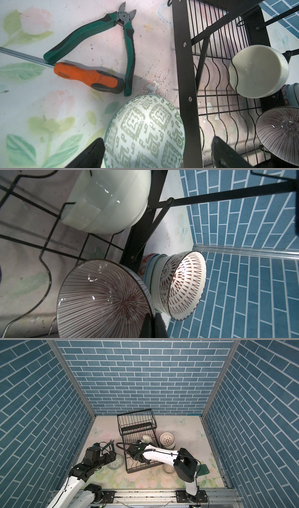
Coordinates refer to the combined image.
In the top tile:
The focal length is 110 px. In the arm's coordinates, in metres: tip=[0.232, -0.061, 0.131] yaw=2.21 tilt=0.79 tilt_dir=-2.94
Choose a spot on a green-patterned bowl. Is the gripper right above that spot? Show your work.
Green-patterned bowl: at (144, 132)
Where the gripper would land: (129, 123)
Error right in the image ~ 0.029 m
Error up in the image ~ -0.018 m
Image right, in the arm's axes = (cos(yaw), sin(yaw)) = (cos(2.21), sin(2.21)) = (-0.597, 0.803)
Image up, in the arm's axes = (-sin(yaw), cos(yaw)) = (-0.803, -0.597)
Move = error right * image right + error up * image up = 0.029 * (-0.597, 0.803) + (-0.018) * (-0.803, -0.597) = (-0.003, 0.034) m
Target = tip + move = (0.232, -0.061) + (-0.003, 0.034) = (0.229, -0.027) m
Distance to move = sqrt((-0.003)**2 + 0.034**2) = 0.034 m
Lined up (within 0.02 m)? 0.034 >= 0.02, so no
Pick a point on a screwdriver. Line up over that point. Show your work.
Screwdriver: at (87, 76)
Where the gripper would land: (129, 123)
Error right in the image ~ -0.069 m
Error up in the image ~ 0.068 m
Image right, in the arm's axes = (cos(yaw), sin(yaw)) = (cos(2.21), sin(2.21)) = (-0.597, 0.803)
Image up, in the arm's axes = (-sin(yaw), cos(yaw)) = (-0.803, -0.597)
Move = error right * image right + error up * image up = -0.069 * (-0.597, 0.803) + 0.068 * (-0.803, -0.597) = (-0.013, -0.096) m
Target = tip + move = (0.232, -0.061) + (-0.013, -0.096) = (0.219, -0.157) m
Distance to move = sqrt((-0.013)**2 + (-0.096)**2) = 0.097 m
Lined up already (within 0.02 m)? 0.097 >= 0.02, so no
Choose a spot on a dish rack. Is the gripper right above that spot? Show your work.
Dish rack: at (184, 71)
Where the gripper would land: (129, 123)
Error right in the image ~ 0.091 m
Error up in the image ~ 0.083 m
Image right, in the arm's axes = (cos(yaw), sin(yaw)) = (cos(2.21), sin(2.21)) = (-0.597, 0.803)
Image up, in the arm's axes = (-sin(yaw), cos(yaw)) = (-0.803, -0.597)
Move = error right * image right + error up * image up = 0.091 * (-0.597, 0.803) + 0.083 * (-0.803, -0.597) = (-0.121, 0.024) m
Target = tip + move = (0.232, -0.061) + (-0.121, 0.024) = (0.111, -0.037) m
Distance to move = sqrt((-0.121)**2 + 0.024**2) = 0.123 m
Lined up (within 0.02 m)? 0.123 >= 0.02, so no
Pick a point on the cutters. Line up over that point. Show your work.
Cutters: at (130, 54)
Where the gripper would land: (129, 123)
Error right in the image ~ -0.006 m
Error up in the image ~ 0.114 m
Image right, in the arm's axes = (cos(yaw), sin(yaw)) = (cos(2.21), sin(2.21)) = (-0.597, 0.803)
Image up, in the arm's axes = (-sin(yaw), cos(yaw)) = (-0.803, -0.597)
Move = error right * image right + error up * image up = -0.006 * (-0.597, 0.803) + 0.114 * (-0.803, -0.597) = (-0.088, -0.073) m
Target = tip + move = (0.232, -0.061) + (-0.088, -0.073) = (0.144, -0.134) m
Distance to move = sqrt((-0.088)**2 + (-0.073)**2) = 0.114 m
Lined up already (within 0.02 m)? 0.114 >= 0.02, so no
